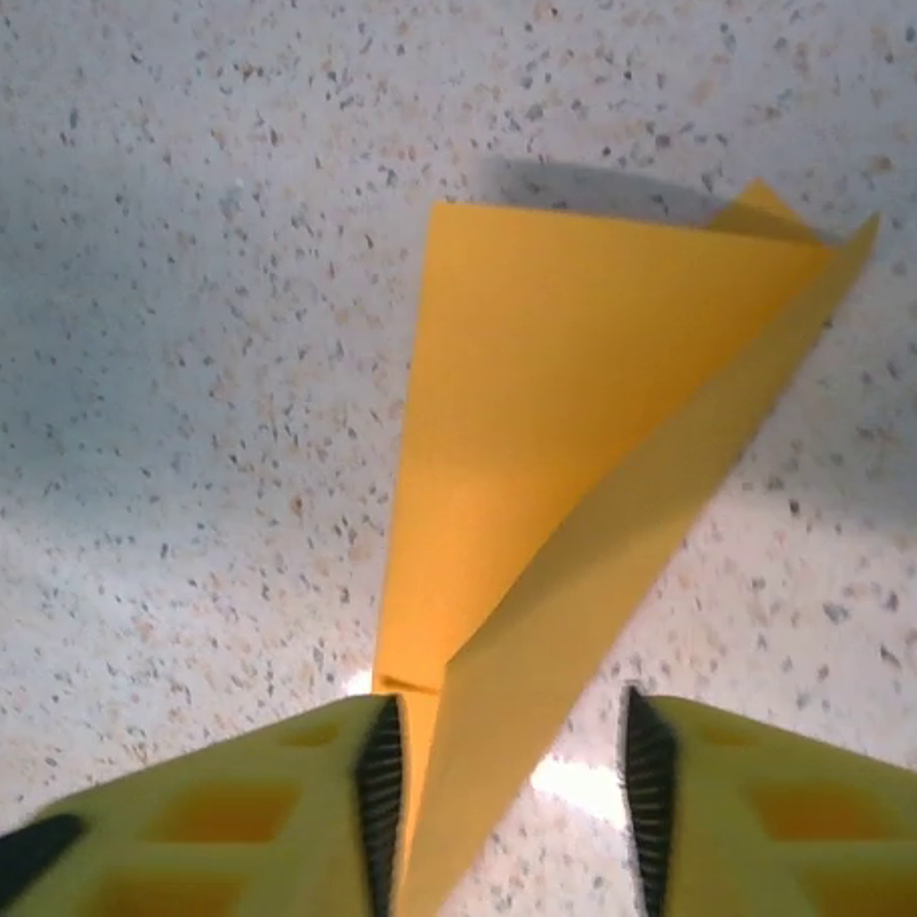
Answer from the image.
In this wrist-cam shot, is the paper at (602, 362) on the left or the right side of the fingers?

Going by the photo, right.

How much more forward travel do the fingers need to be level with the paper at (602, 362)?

The paper at (602, 362) is 8.2 cm ahead.

